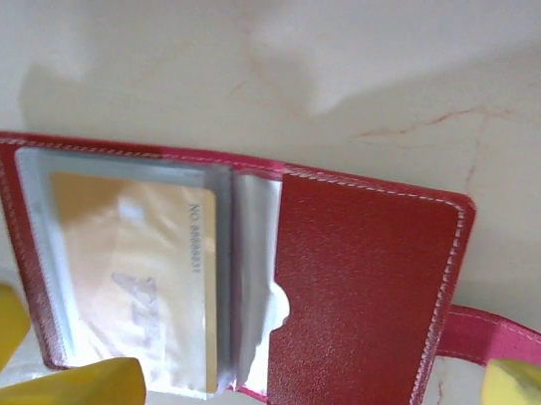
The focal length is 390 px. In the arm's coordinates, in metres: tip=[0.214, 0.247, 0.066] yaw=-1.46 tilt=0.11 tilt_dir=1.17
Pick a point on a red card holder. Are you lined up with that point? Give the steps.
Red card holder: at (371, 249)
Going straight down, the gripper lands at: (325, 289)
Offset right in the picture: about 0.014 m
Offset up in the picture: about 0.017 m
Picture right, in the arm's axes = (cos(yaw), sin(yaw)) = (cos(-1.46), sin(-1.46)) = (0.111, -0.994)
Picture up, in the arm's axes = (-sin(yaw), cos(yaw)) = (0.994, 0.111)
Move = offset right * picture right + offset up * picture up = 0.014 * (0.111, -0.994) + 0.017 * (0.994, 0.111) = (0.018, -0.012) m
Target = tip + move = (0.214, 0.247) + (0.018, -0.012) = (0.232, 0.235) m
Length of the move = sqrt(0.018^2 + (-0.012)^2) = 0.022 m
Lined up (within 0.02 m)? 0.022 >= 0.02, so no
